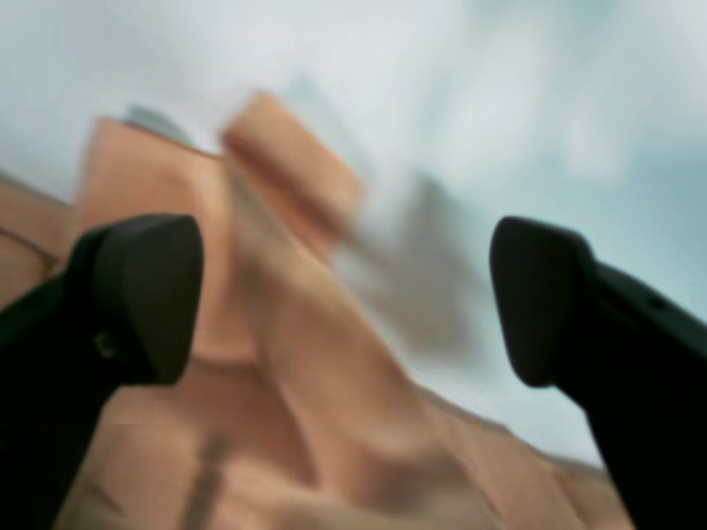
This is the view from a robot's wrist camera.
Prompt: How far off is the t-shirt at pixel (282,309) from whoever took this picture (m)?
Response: approx. 0.161 metres

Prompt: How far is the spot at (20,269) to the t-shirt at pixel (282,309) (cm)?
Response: approx. 12.4 centimetres

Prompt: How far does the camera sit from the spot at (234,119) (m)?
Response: approx. 0.158 metres

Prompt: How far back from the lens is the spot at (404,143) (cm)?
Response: approx. 15.0 centimetres

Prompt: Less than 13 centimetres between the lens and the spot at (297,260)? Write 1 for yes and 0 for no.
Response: 0

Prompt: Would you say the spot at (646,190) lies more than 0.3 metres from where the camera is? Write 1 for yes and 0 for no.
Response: 0

